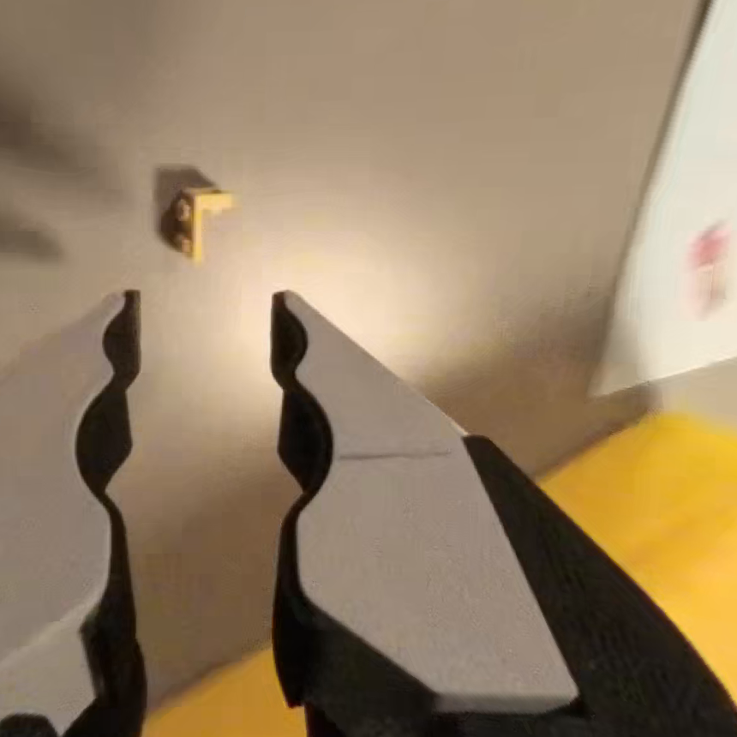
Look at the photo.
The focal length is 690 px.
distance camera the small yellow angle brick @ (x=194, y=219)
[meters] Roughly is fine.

0.15

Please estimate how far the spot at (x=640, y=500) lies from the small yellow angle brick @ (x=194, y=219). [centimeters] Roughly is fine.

21

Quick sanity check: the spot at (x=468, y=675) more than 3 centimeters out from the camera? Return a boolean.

true

